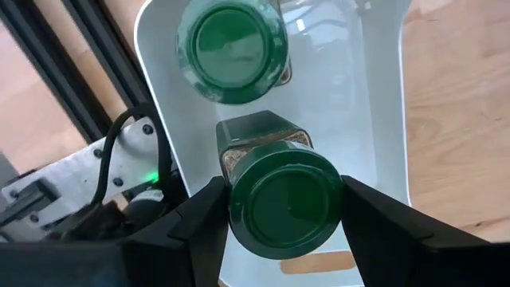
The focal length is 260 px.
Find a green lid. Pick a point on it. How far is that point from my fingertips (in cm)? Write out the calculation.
Where the fingertips would meet: at (281, 191), depth ~ 11.0 cm
Green lid: at (285, 198), depth ~ 8.9 cm
Forward = object depth - fingertip depth = 8.9 - 11.0 = -2.1 cm
Right of the fingertips ~ 0.0 cm
Down from the fingertips ~ -0.1 cm
Total distance = sqrt(forward**2 + right**2 + down**2) = sqrt((-2.1)**2 + 0.0**2 + (-0.1)**2) = 2.1 cm
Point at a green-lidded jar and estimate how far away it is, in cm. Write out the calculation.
Pixel: (233, 43)
Opposite edges: (178, 52), (288, 52)
Size in the image = 288 - 178 = 110 px
Real size ~ 4.2 cm
Depth = focal length * real size / size in the image = 260 * 4.2 / 110 = 9.9 cm
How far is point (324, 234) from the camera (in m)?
0.095
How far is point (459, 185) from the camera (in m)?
0.221
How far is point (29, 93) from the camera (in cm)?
24.0
